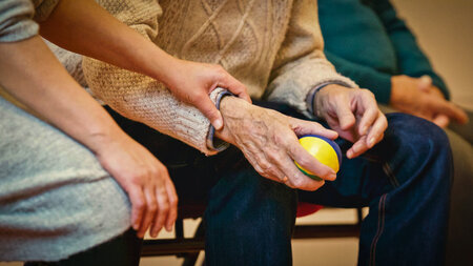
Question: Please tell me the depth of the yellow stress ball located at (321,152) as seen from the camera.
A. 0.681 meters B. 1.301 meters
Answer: A

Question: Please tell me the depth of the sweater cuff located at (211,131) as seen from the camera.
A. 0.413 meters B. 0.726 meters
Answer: B

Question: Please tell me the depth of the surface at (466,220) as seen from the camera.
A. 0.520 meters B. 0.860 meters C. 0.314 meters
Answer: B

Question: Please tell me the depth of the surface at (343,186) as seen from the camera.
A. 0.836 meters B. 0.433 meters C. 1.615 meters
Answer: A

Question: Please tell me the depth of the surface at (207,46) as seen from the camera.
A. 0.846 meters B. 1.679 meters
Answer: A

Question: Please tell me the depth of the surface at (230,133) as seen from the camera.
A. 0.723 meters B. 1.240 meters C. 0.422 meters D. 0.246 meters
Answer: A

